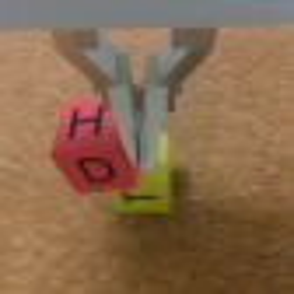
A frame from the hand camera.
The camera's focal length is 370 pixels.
Does the pink block near x=89, y=152 measure less than 0.048 metres from side to side? True or false?
true
For this image, determine the depth of the pink block near x=89, y=152. Use metres. Answer in a sentence.
The camera is 0.170 metres from the pink block near x=89, y=152.
What's your best estimate of how long the pink block near x=89, y=152 is? Use metres. Tell me briefly.
About 0.046 metres.
What's the camera's distance to the yellow cube near x=152, y=194? Use metres. Tell me briefly.
About 0.210 metres from the camera.
